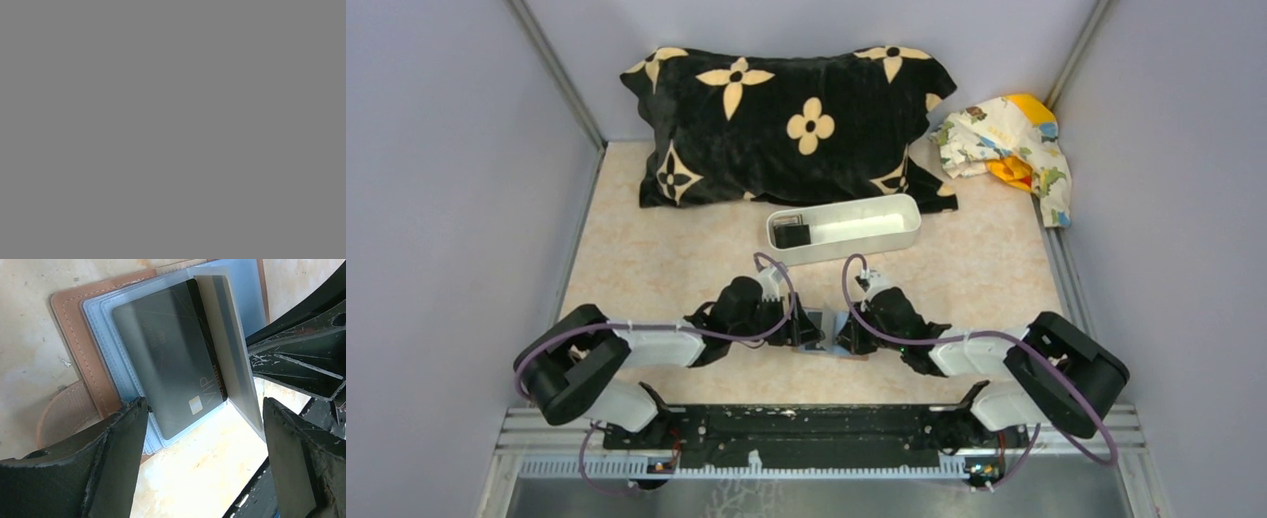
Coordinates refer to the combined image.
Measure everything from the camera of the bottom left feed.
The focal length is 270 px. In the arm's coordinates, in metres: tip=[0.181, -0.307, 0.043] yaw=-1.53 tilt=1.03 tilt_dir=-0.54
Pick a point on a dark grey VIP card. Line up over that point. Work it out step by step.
Dark grey VIP card: at (173, 357)
Going straight down, the gripper lands at: (177, 398)
Gap right in the picture ≈ -0.004 m
Gap up in the picture ≈ 0.025 m
Picture right, in the arm's axes = (cos(yaw), sin(yaw)) = (cos(-1.53), sin(-1.53)) = (0.041, -0.999)
Picture up, in the arm's axes = (-sin(yaw), cos(yaw)) = (0.999, 0.041)
Move = gap right × picture right + gap up × picture up = -0.004 × (0.041, -0.999) + 0.025 × (0.999, 0.041) = (0.025, 0.005) m
Target = tip + move = (0.181, -0.307) + (0.025, 0.005) = (0.206, -0.302) m
Length of the move = √(0.025² + 0.005²) = 0.025 m
Lined up already (within 0.02 m)? 0.025 ≥ 0.02, so no
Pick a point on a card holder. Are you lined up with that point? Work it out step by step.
Card holder: at (75, 325)
Going straight down, the gripper lands at: (177, 398)
Gap right in the picture ≈ -0.057 m
Gap up in the picture ≈ 0.040 m
Picture right, in the arm's axes = (cos(yaw), sin(yaw)) = (cos(-1.53), sin(-1.53)) = (0.041, -0.999)
Picture up, in the arm's axes = (-sin(yaw), cos(yaw)) = (0.999, 0.041)
Move = gap right × picture right + gap up × picture up = -0.057 × (0.041, -0.999) + 0.040 × (0.999, 0.041) = (0.038, 0.059) m
Target = tip + move = (0.181, -0.307) + (0.038, 0.059) = (0.219, -0.248) m
Length of the move = √(0.038² + 0.059²) = 0.070 m
Lined up (within 0.02 m)? 0.070 ≥ 0.02, so no
